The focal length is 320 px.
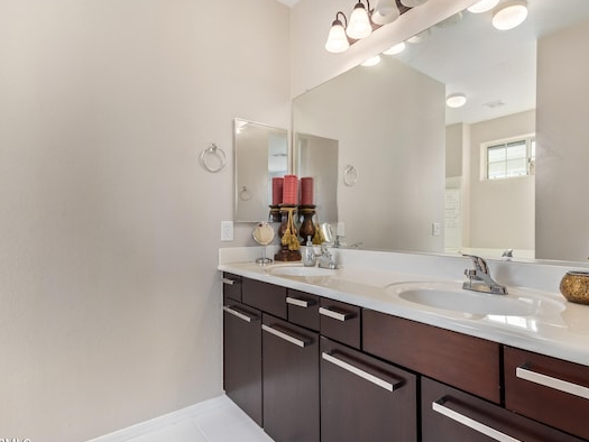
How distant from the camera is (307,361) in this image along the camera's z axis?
124cm

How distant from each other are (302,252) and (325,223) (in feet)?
0.78

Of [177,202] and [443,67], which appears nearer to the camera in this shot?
[443,67]

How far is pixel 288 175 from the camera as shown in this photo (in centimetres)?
211

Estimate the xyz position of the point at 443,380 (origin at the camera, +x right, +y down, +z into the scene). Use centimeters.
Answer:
(39, 41, 81)

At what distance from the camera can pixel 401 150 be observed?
1620mm

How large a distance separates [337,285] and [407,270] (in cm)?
44

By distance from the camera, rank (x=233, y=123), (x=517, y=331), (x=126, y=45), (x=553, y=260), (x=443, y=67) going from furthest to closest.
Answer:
(x=233, y=123)
(x=126, y=45)
(x=443, y=67)
(x=553, y=260)
(x=517, y=331)

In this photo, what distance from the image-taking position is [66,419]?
1.49m

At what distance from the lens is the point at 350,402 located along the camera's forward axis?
1.05m

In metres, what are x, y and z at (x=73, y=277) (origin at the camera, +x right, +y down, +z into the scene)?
(-1.00, 0.26, 1.52)

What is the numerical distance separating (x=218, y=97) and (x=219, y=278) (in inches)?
41.9

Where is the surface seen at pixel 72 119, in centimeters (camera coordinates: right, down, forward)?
(-100, -46, 152)

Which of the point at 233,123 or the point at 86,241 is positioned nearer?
the point at 86,241

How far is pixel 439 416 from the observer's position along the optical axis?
817mm

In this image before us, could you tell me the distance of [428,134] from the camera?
1.48 meters

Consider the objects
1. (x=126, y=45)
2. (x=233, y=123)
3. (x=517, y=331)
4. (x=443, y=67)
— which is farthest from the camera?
(x=233, y=123)

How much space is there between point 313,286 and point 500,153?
2.89ft

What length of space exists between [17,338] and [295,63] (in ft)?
6.88

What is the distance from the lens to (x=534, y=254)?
1119 millimetres

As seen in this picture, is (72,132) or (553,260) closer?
(553,260)

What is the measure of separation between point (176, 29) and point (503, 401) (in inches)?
83.8

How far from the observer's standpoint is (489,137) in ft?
4.11
